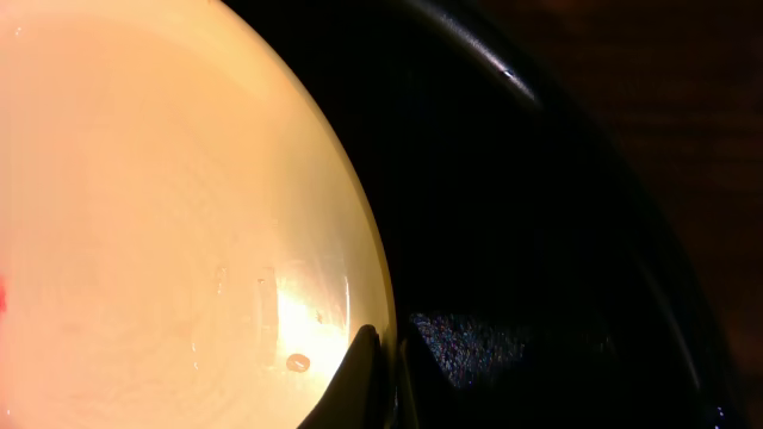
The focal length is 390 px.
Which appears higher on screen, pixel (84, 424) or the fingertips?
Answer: The fingertips
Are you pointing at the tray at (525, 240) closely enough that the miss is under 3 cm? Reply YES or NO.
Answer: NO
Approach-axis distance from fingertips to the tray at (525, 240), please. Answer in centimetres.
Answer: 1.6 cm
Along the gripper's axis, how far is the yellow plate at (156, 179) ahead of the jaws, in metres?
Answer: 0.029 m
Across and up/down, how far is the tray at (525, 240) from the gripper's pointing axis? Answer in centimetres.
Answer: Right by 3.8 cm / up by 2.3 cm
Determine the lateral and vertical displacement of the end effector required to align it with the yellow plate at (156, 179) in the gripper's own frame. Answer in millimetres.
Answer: Left by 61 mm / up by 35 mm
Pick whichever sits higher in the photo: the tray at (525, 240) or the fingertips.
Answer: The tray at (525, 240)
